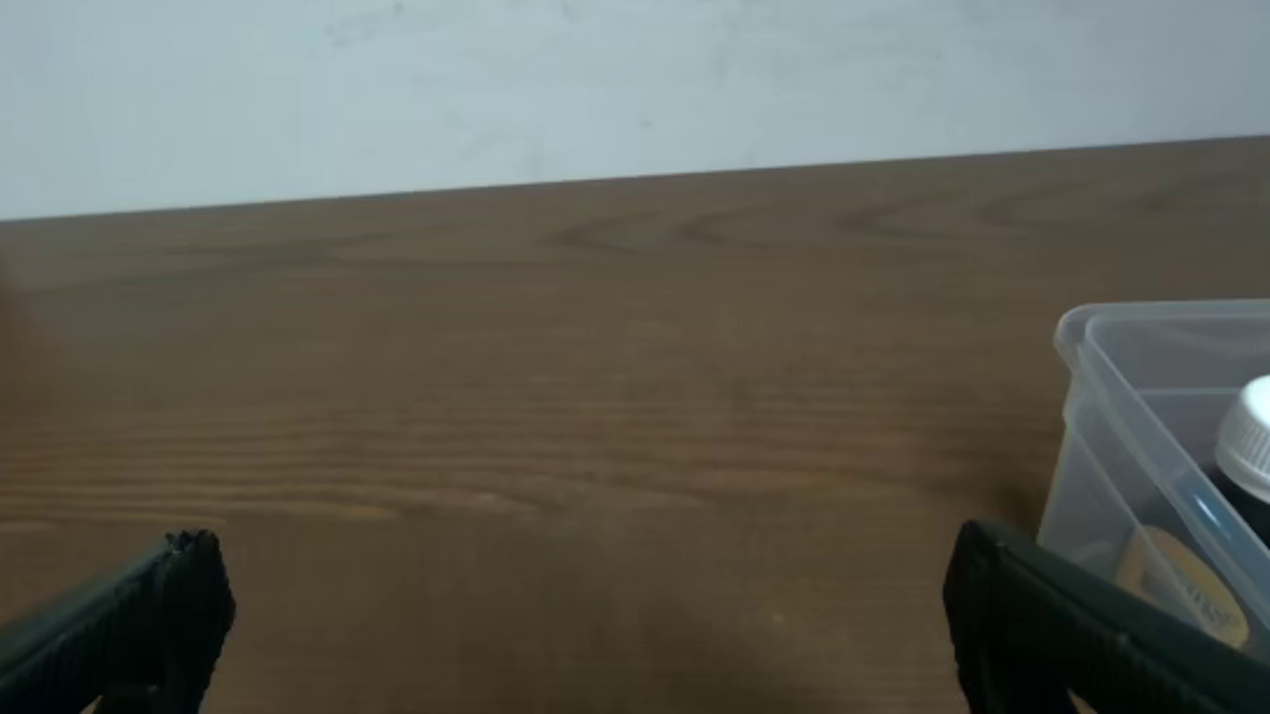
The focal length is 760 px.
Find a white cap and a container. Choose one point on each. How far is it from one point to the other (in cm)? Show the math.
White cap: pixel (1266, 425), depth ≈ 17.9 cm
Container: pixel (1140, 523), depth ≈ 21.0 cm
Difference across the image ≈ 3.3 cm
Depth difference = 21.0 - 17.9 = 3.1 cm
Straight-line distance = √(difference across the image² + depth difference²) = √(3.3² + 3.1²) = 4.5 cm
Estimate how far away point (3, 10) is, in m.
0.56
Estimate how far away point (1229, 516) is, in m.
0.17
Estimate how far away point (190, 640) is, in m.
0.09
